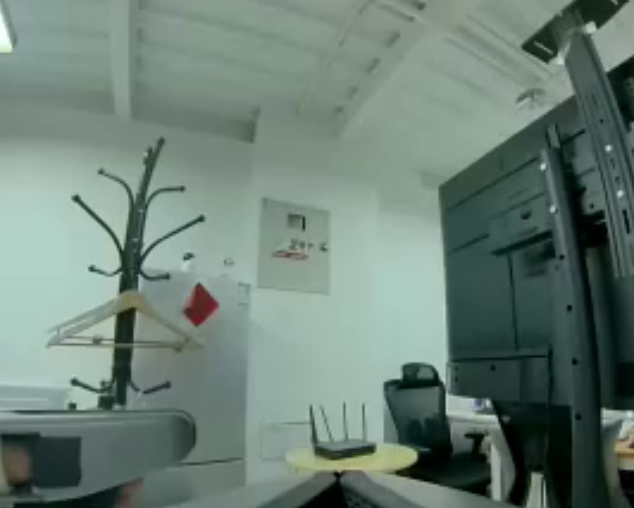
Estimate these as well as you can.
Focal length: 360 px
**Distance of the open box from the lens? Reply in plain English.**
I don't see an open box.

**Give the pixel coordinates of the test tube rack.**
This photo doesn't show any test tube rack.

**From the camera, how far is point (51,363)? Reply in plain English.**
Maybe 1.75 metres.

